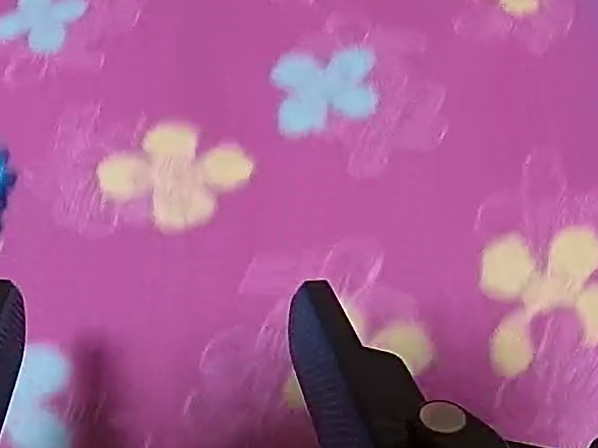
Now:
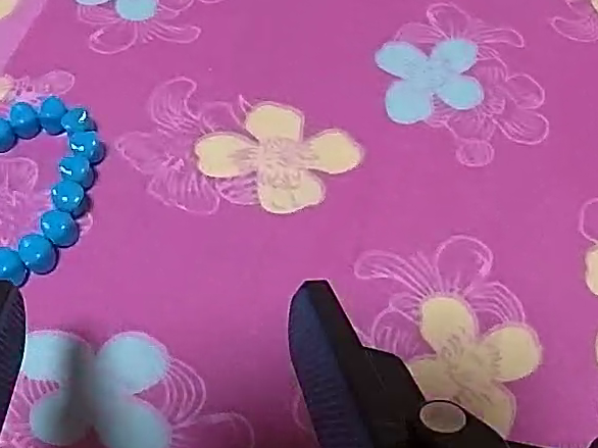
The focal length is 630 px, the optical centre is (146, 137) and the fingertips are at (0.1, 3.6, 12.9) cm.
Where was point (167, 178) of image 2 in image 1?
[70, 200]
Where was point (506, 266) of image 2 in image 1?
[397, 269]
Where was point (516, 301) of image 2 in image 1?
[408, 301]
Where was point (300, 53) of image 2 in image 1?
[200, 73]
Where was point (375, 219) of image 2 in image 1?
[264, 229]
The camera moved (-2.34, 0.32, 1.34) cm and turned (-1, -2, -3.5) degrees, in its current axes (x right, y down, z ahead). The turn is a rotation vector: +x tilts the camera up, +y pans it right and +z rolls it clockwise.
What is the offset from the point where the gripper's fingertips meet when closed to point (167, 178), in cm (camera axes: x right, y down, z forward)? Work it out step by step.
Same point in image 1: (70, 200)
Lens distortion: small
With the camera's turn undone = (70, 200) rotated by (1, 2, 3.5) degrees = (89, 185)
Shift in x = 89 − 167 = -78 px
Pixels from centre = 89 − 146 = -57 px
Depth = (focal length × move right − pixels from centre × move ahead) ÷ shift = (630 × (-2.34) − (-57) × 1.34) ÷ (-78) = (-1474.2 − (-76.38)) ÷ (-78) = -1397.82 ÷ (-78) = 17.9 cm
Right of the camera = (x − centre x) × depth ÷ focal length = (167 − 146) × 17.9 ÷ 630 = 0.6 cm
Down from the camera = (y − centre y) × depth ÷ focal length = (178 − 137) × 17.9 ÷ 630 = 1.2 cm
Offset = (right, down, depth) − fingertips = (0.6, 1.2, 17.9) − (0.1, 3.6, 12.9) = (0.5, -2.4, 5.0) cm
Between the fingers? no
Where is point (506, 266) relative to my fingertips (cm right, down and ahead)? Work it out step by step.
Same point in image 1: (397, 269)
Lens distortion: too large to triangulate
Depth by eye ≈ 14.6 cm
Right of the camera ≈ 9.6 cm
Down from the camera ≈ 3.5 cm
Offset = (right, down, depth) − fingertips = (9.6, 3.5, 14.6) − (0.1, 3.6, 12.9) = (9.5, -0.1, 1.7) cm
Between the fingers? no
